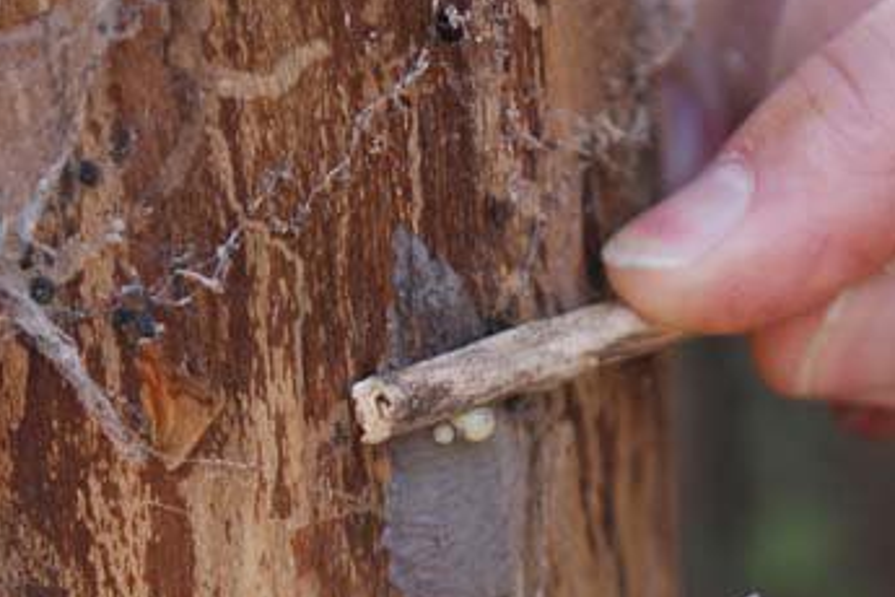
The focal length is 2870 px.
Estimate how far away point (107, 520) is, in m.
0.230
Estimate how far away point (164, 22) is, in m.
0.223
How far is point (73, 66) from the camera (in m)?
0.221
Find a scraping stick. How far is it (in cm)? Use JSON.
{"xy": [501, 369], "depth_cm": 24.1}
